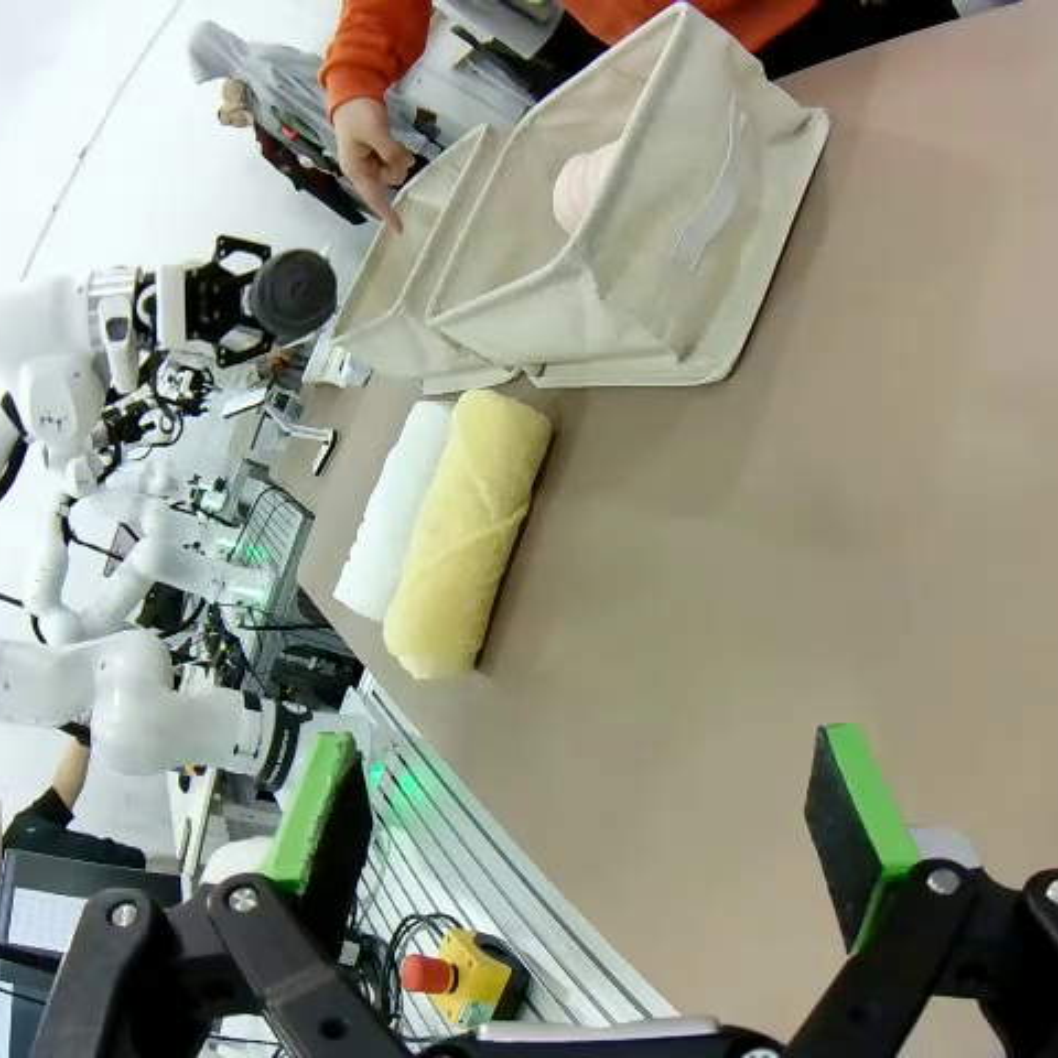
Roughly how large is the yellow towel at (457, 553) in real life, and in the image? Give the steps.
Physical span ≈ 22.1 cm
Edge pixels: (416, 677), (510, 399)
Apparent span = sqrt((510 - 416)^2 + (677 - 399)^2) = 293 px
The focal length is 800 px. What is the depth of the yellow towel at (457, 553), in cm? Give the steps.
Depth = focal length * physical span / apparent span = 800 * 22.1 / 293 = 60.3 cm
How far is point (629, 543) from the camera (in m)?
0.508
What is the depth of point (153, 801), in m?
3.065
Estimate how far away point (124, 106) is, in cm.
332.3
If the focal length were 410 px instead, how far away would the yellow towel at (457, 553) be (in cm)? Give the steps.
Depth = focal length * physical span / apparent span = 410 * 22.1 / 293 = 30.9 cm
